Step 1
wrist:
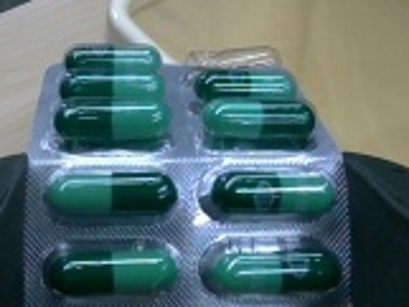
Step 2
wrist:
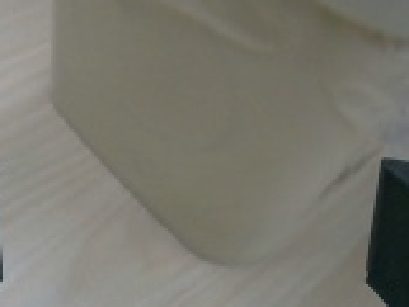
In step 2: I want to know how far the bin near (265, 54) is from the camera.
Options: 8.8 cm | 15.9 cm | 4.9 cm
15.9 cm
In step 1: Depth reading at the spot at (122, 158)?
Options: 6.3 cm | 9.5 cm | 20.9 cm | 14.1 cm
9.5 cm
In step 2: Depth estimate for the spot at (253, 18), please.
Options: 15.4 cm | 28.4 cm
15.4 cm
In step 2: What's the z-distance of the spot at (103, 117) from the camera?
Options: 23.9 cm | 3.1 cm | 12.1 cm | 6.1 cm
23.9 cm
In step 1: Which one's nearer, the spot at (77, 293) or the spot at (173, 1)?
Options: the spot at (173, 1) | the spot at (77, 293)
the spot at (77, 293)
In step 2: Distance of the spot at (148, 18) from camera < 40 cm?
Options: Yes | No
Yes
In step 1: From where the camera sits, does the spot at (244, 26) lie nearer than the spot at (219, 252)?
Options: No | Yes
No
